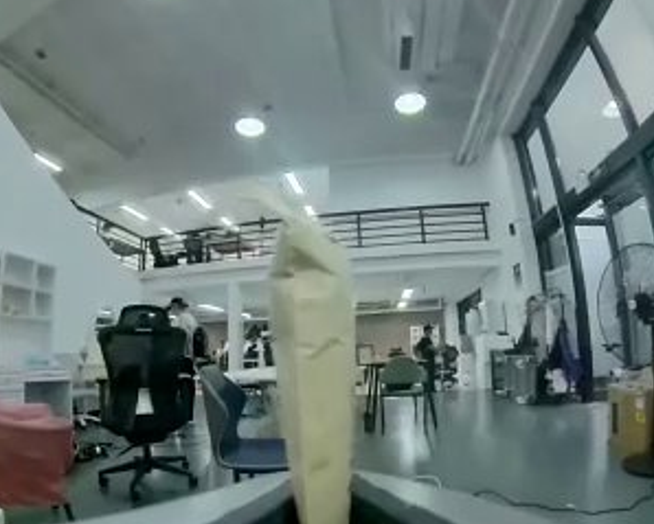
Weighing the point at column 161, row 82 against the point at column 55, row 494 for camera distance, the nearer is the point at column 55, row 494.
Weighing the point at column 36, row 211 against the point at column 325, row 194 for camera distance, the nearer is the point at column 36, row 211.
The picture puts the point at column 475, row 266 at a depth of nineteen feet.
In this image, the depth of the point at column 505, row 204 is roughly seventeen feet.
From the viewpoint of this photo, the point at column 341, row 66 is eighteen feet away.
